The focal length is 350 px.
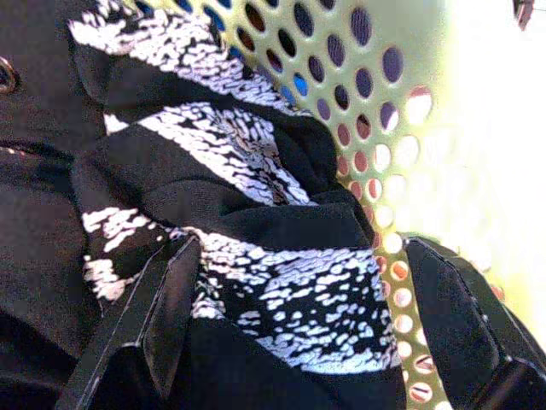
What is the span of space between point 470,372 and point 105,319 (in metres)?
0.075

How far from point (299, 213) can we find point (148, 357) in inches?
2.18

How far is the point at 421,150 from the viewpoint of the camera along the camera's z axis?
112 millimetres

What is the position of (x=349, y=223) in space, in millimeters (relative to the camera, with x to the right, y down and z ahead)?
(22, 6, 103)

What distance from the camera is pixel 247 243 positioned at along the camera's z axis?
0.330ft

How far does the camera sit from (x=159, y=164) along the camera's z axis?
101 millimetres

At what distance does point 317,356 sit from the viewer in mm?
110

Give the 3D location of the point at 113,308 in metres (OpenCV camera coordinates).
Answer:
(-0.033, 0.022, 0.072)

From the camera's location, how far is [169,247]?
9.3 cm

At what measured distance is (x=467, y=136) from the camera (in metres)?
0.097

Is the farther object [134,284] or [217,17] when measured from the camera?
[217,17]

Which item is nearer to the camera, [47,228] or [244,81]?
[47,228]

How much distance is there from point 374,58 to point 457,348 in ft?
0.269

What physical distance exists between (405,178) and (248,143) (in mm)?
59

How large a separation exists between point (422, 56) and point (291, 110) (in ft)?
0.193

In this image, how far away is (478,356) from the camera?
0.070 m

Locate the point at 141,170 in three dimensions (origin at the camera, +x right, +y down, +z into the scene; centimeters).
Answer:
(-3.8, -0.9, 10.0)

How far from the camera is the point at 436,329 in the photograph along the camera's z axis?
0.089m

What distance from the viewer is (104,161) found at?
95 mm

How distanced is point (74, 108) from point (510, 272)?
5.51 inches
